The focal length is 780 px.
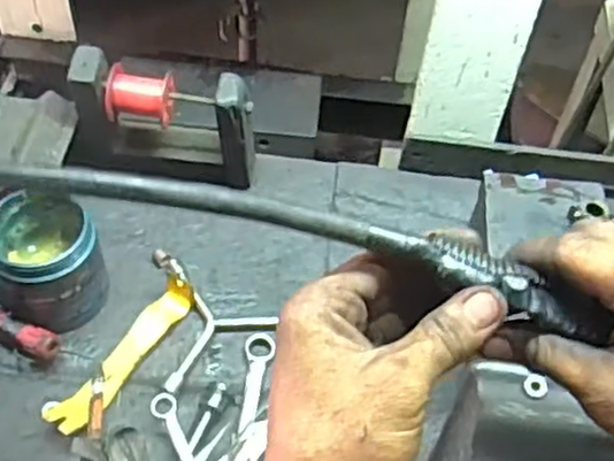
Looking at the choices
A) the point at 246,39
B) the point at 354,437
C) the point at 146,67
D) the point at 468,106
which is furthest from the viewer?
the point at 246,39

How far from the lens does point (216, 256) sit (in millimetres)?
776

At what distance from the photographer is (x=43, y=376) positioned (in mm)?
691

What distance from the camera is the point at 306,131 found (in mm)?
1132

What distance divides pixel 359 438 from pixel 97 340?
1.540 feet

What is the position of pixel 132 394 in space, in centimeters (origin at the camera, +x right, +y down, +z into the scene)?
(-15.2, 14.4, 68.2)

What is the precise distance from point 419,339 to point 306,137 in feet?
2.692

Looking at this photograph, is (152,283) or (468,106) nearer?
(152,283)

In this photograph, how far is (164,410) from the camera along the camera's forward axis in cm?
65.0

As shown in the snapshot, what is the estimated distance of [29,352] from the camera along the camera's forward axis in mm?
669

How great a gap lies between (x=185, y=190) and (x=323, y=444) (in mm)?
121

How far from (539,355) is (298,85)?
2.925 feet

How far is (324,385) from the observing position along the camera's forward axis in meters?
0.313

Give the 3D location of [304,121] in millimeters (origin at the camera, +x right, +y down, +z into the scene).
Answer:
(-4, -157, 1133)

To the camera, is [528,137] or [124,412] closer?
[124,412]

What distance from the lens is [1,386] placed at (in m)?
0.682

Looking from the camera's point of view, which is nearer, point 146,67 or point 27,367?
point 27,367

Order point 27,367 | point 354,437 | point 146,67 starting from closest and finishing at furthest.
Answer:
point 354,437 → point 27,367 → point 146,67

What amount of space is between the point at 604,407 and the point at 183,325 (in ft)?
1.520

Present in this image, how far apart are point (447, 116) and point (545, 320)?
2.132 feet

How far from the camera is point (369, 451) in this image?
30.0cm

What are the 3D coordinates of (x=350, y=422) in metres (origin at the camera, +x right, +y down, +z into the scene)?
(0.017, 0.074, 0.302)

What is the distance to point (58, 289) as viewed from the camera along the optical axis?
25.75 inches
